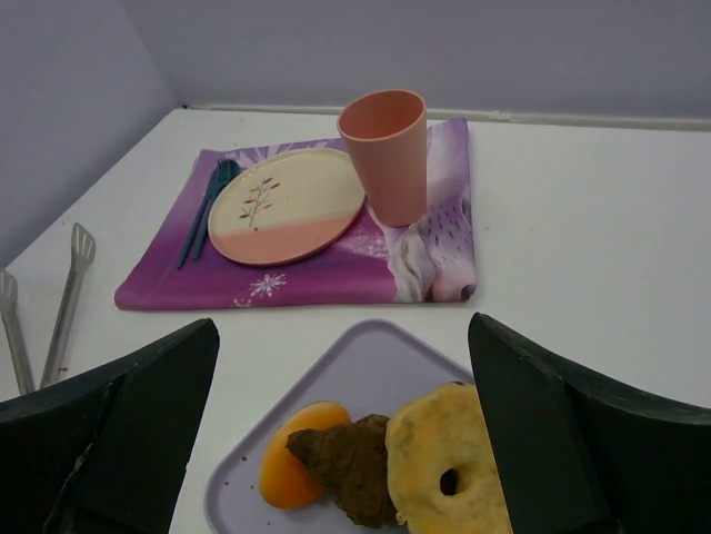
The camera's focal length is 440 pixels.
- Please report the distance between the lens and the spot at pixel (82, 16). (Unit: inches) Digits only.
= 27.2
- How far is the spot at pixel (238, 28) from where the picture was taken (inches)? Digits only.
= 27.1
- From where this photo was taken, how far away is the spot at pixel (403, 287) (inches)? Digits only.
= 16.5
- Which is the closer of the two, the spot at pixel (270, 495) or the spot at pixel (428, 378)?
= spot at pixel (270, 495)
